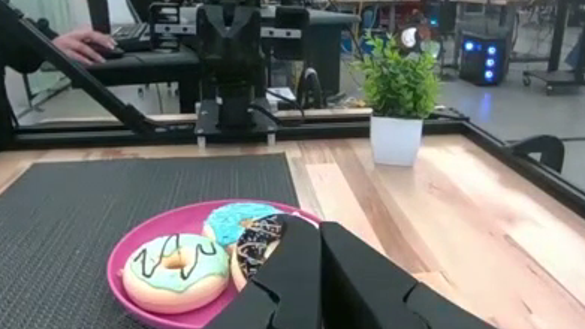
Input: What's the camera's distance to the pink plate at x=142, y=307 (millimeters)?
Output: The camera is 345 millimeters from the pink plate at x=142, y=307.
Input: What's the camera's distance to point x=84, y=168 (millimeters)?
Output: The camera is 649 millimeters from point x=84, y=168.
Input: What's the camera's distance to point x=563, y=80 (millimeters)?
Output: The camera is 3635 millimeters from point x=563, y=80.
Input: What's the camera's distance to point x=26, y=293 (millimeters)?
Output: The camera is 388 millimeters from point x=26, y=293.
